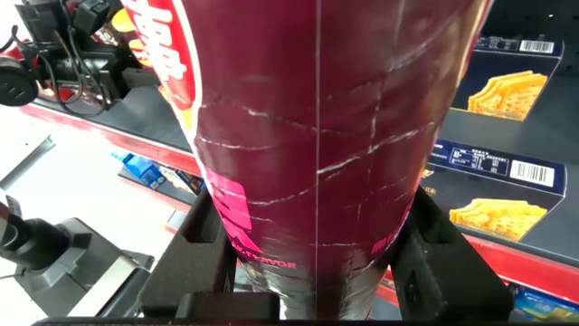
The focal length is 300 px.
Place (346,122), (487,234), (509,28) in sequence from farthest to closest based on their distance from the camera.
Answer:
(509,28), (487,234), (346,122)

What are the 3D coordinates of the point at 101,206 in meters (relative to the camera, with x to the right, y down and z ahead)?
(-1.107, 0.258, 1.744)

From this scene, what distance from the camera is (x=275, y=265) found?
8.7 cm

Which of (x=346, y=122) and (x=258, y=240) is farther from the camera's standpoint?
(x=258, y=240)

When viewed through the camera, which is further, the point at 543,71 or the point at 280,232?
the point at 543,71

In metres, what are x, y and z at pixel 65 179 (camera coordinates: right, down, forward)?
(-1.448, 0.111, 1.908)

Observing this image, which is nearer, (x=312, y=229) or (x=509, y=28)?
(x=312, y=229)

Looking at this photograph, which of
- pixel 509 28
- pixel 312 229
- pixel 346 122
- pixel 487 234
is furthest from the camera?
pixel 509 28

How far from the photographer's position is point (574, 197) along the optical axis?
0.330m

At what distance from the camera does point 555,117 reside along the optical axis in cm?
38.9

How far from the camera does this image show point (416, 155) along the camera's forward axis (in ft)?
0.210

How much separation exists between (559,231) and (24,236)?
766 mm

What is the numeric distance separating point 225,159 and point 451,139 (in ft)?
1.405

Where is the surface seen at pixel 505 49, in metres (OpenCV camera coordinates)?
(0.254, -0.132, 0.342)

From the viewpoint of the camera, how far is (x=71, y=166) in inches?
77.12

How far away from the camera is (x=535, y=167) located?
25.4cm

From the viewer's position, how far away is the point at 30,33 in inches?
16.91

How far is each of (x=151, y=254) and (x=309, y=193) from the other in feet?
5.366

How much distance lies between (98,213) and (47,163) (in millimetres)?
700

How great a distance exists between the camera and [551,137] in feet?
1.235

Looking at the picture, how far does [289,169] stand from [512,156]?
0.287 metres

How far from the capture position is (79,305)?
1.645 ft

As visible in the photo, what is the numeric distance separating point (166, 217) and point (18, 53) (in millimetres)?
1121
